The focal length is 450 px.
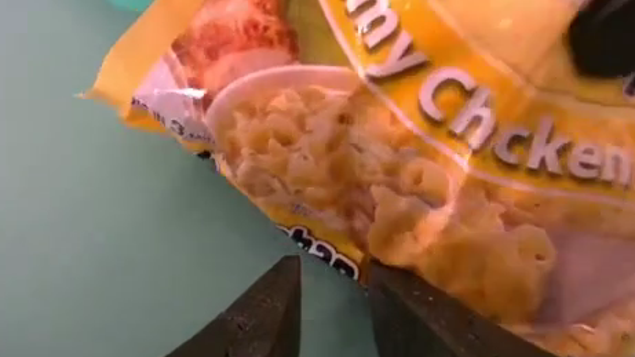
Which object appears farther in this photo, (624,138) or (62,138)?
(62,138)

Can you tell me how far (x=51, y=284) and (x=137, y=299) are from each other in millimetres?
23

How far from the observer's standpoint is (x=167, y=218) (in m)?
0.119

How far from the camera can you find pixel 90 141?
127 millimetres

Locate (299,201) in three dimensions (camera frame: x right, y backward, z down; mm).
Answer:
(-4, -94, 5)

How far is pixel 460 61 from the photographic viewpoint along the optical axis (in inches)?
3.37

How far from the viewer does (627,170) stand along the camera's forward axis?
88mm

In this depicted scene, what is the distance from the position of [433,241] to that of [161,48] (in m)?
0.070

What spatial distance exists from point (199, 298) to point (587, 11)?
0.331 feet

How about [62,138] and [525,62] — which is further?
[62,138]

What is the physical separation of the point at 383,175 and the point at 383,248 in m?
0.015

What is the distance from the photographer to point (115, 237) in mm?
117

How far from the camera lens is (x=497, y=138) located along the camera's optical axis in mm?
88

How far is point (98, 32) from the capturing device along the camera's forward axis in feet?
0.460

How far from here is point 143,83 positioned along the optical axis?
0.095 metres

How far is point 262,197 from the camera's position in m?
0.096

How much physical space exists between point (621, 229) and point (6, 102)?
0.536ft

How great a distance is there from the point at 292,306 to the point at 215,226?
0.044 m

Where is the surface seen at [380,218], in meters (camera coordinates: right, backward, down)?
(0.013, -0.093, 0.008)

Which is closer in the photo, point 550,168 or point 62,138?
point 550,168

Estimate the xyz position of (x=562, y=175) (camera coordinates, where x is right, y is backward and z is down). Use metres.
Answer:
(0.048, -0.090, 0.000)
